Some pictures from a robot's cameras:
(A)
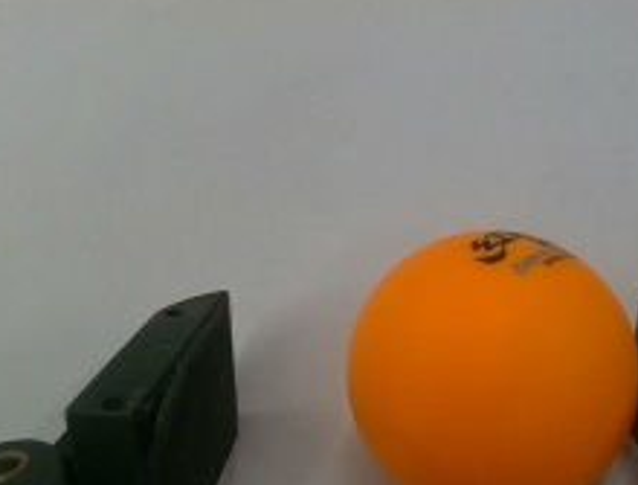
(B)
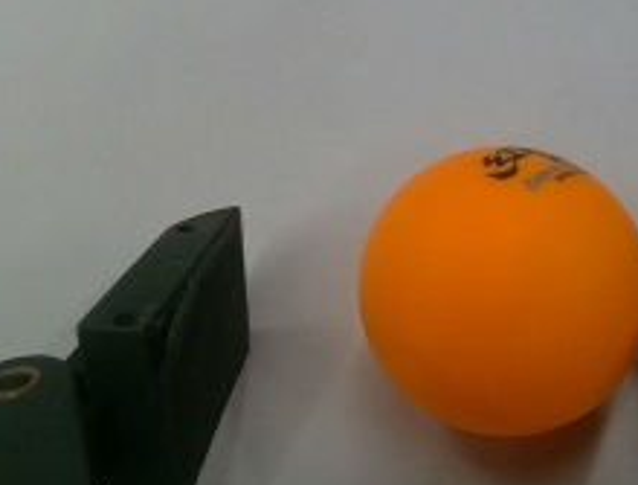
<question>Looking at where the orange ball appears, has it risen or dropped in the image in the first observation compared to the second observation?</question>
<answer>dropped</answer>
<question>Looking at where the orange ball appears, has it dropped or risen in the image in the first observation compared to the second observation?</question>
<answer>dropped</answer>
